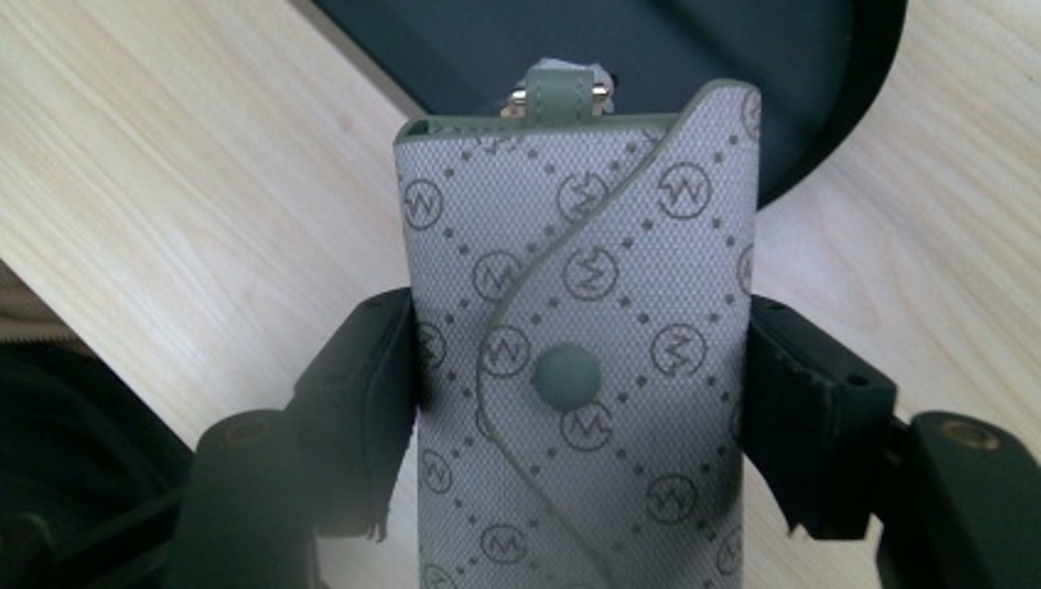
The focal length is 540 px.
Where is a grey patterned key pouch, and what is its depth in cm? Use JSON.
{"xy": [575, 212], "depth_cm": 8.0}
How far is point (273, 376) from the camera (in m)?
0.228
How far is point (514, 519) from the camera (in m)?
0.086
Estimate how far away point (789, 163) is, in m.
0.197
